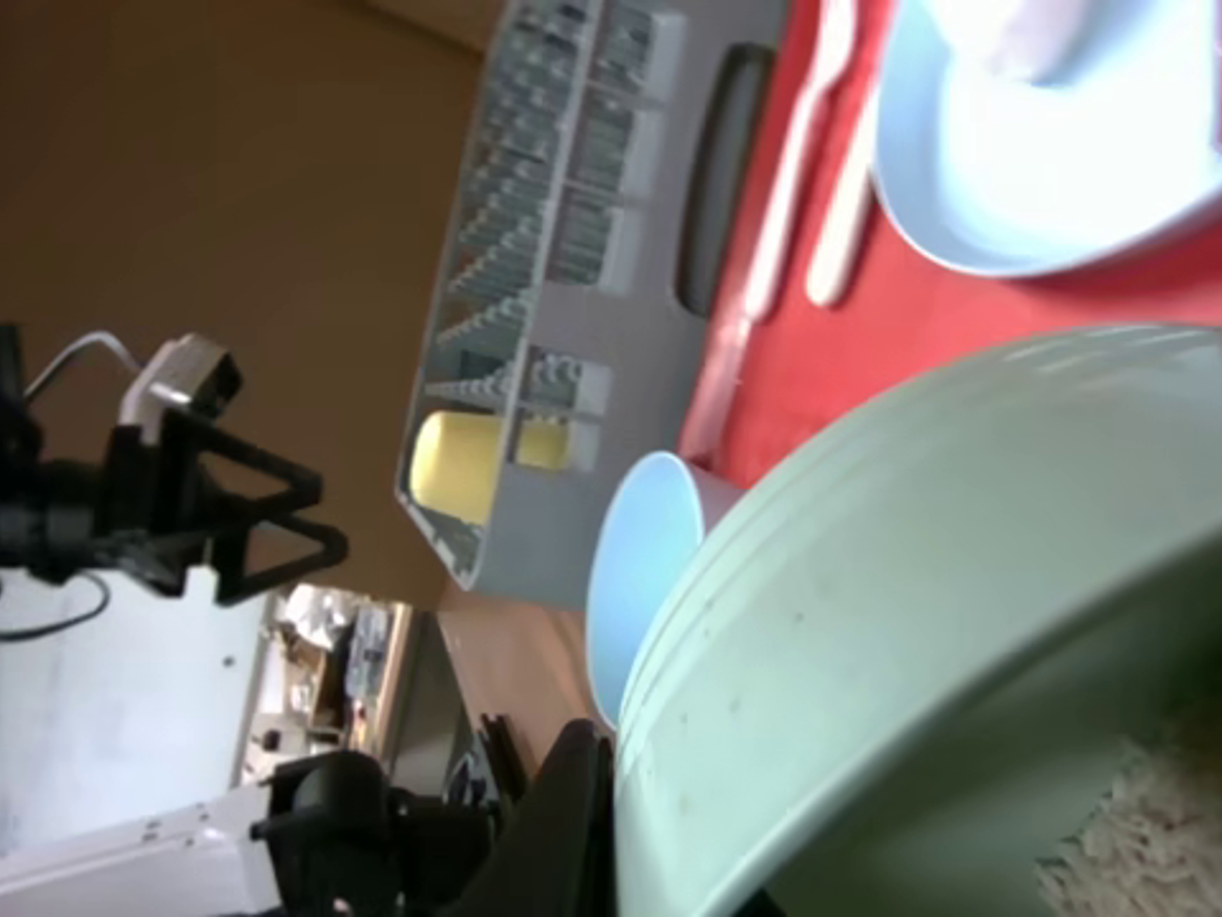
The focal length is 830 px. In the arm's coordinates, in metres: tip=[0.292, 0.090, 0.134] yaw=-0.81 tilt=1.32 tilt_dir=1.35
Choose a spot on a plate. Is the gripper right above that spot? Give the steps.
Plate: pixel (1057, 174)
Where the gripper would land: (1110, 798)
Error right in the picture ~ -0.007 m
Error up in the picture ~ 0.168 m
Picture right, in the arm's axes = (cos(yaw), sin(yaw)) = (cos(-0.81), sin(-0.81)) = (0.689, -0.724)
Picture up, in the arm's axes = (-sin(yaw), cos(yaw)) = (0.724, 0.689)
Move = error right * picture right + error up * picture up = -0.007 * (0.689, -0.724) + 0.168 * (0.724, 0.689) = (0.117, 0.121) m
Target = tip + move = (0.292, 0.090) + (0.117, 0.121) = (0.409, 0.211) m
Distance to move = sqrt(0.117**2 + 0.121**2) = 0.168 m
Lined up (within 0.02 m)? 0.168 >= 0.02, so no
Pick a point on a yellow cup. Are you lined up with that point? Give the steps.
Yellow cup: pixel (451, 469)
Where the gripper would land: (1110, 798)
Error right in the picture ~ -0.323 m
Error up in the picture ~ 0.203 m
Picture right, in the arm's axes = (cos(yaw), sin(yaw)) = (cos(-0.81), sin(-0.81)) = (0.689, -0.724)
Picture up, in the arm's axes = (-sin(yaw), cos(yaw)) = (0.724, 0.689)
Move = error right * picture right + error up * picture up = -0.323 * (0.689, -0.724) + 0.203 * (0.724, 0.689) = (-0.076, 0.374) m
Target = tip + move = (0.292, 0.090) + (-0.076, 0.374) = (0.216, 0.464) m
Distance to move = sqrt((-0.076)**2 + 0.374**2) = 0.382 m
Lined up (within 0.02 m)? 0.382 >= 0.02, so no
